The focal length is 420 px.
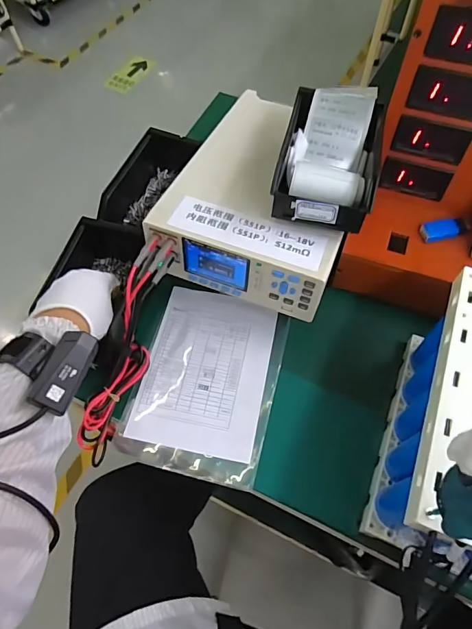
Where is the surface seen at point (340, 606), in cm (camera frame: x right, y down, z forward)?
(24.9, 69.4, 99.7)

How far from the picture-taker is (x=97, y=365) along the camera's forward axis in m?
0.490

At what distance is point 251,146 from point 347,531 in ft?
1.533

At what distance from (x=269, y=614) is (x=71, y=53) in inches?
104.21

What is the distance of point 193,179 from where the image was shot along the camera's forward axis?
1.691 ft

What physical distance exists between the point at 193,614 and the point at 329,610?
672 mm

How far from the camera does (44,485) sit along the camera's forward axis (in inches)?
13.61

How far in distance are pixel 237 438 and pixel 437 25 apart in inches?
18.23

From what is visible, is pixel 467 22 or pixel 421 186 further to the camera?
pixel 421 186

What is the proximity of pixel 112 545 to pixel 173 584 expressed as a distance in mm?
99

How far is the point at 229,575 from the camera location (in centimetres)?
106.8

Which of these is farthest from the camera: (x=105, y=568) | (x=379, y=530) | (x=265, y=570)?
(x=265, y=570)

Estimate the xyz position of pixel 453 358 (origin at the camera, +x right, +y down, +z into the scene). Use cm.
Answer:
(18.1, 3.6, 34.9)

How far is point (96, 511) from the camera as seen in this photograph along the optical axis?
0.585 meters

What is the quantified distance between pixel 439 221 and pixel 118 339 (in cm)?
40.5

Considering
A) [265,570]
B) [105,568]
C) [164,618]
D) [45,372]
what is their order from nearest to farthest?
[45,372], [164,618], [105,568], [265,570]

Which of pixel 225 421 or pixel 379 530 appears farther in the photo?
pixel 225 421

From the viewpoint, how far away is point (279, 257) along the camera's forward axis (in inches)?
17.60

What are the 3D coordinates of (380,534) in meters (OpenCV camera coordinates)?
(0.143, 0.218, 0.416)

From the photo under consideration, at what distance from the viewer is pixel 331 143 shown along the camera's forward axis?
490 mm

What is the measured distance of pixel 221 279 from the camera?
1.640ft

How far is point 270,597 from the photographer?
40.99 inches
